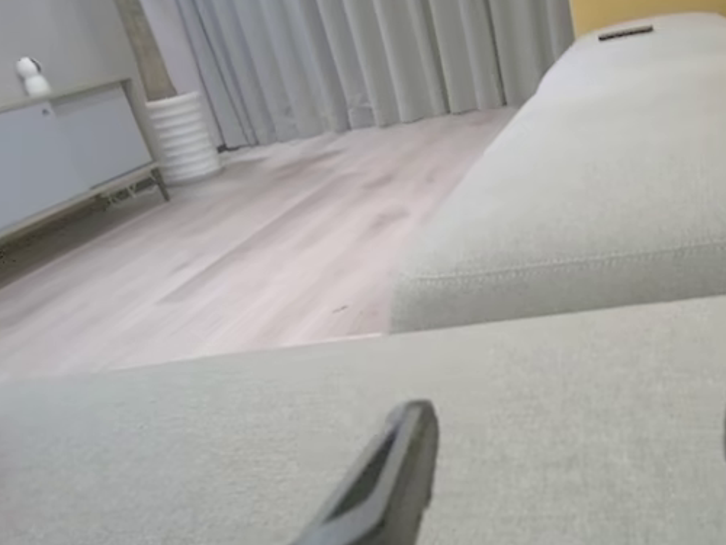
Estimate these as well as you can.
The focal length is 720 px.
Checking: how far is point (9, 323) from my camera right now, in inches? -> Roughly 87.9 in from the viewpoint.
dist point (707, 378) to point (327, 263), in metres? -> Roughly 1.700 m in a straight line.
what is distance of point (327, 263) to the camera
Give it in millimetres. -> Estimated at 1980 mm.
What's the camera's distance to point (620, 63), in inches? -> 57.7 in from the camera.
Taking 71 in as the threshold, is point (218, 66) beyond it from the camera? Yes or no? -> Yes.
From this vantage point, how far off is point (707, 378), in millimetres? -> Close to 298 mm.
